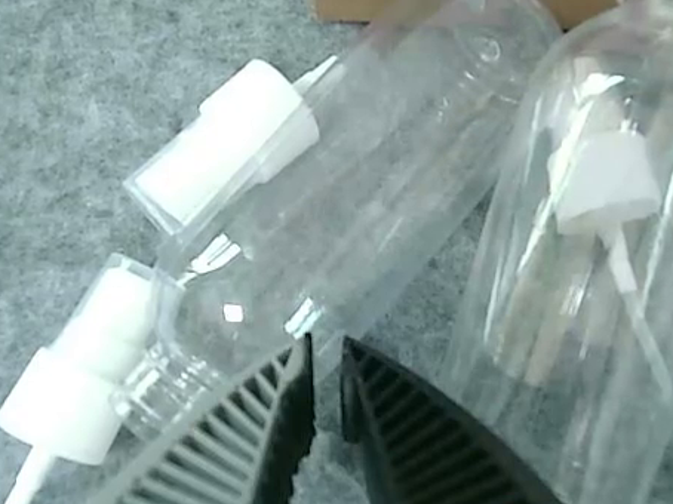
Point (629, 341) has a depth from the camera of fifteen centimetres.
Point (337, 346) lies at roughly fifteen centimetres from the camera.
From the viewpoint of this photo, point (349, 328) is sixteen centimetres away.
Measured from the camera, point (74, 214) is eighteen centimetres away.
